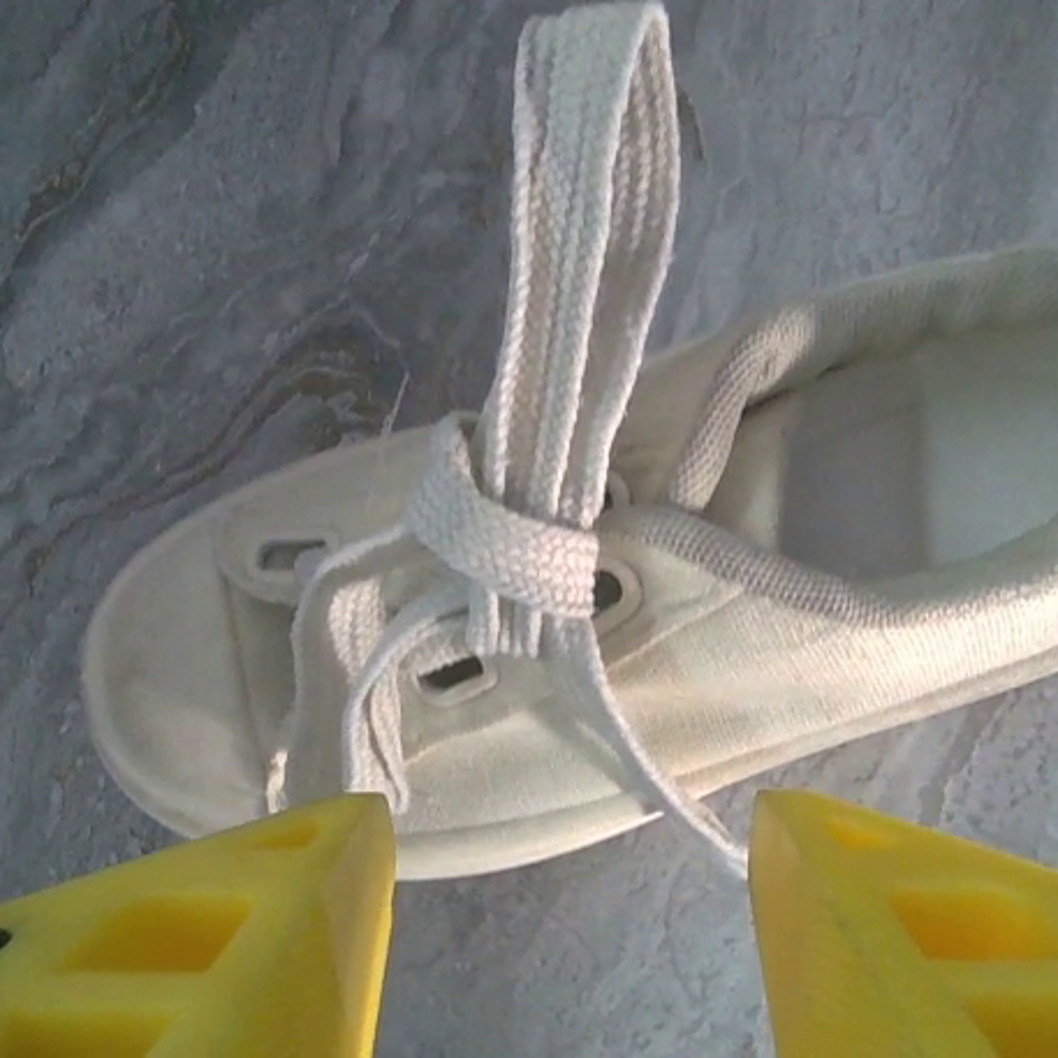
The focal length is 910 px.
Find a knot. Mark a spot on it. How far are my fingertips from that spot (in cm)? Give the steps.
Where the fingertips would meet: at (570, 845), depth ≈ 9.3 cm
Knot: at (533, 561), depth ≈ 12.4 cm
Ahead = object depth - fingertip depth = 12.4 - 9.3 = 3.1 cm
Right of the fingertips ≈ -0.5 cm
Down from the fingertips ≈ -2.7 cm
Total distance = sqrt(ahead^2 + right^2 + down^2) = sqrt(3.1^2 + (-0.5)^2 + (-2.7)^2) = 4.1 cm
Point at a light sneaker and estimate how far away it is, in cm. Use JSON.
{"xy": [554, 616], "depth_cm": 13.1}
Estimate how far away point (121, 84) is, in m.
0.296
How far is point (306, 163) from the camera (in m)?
0.269
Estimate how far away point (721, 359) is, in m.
0.141
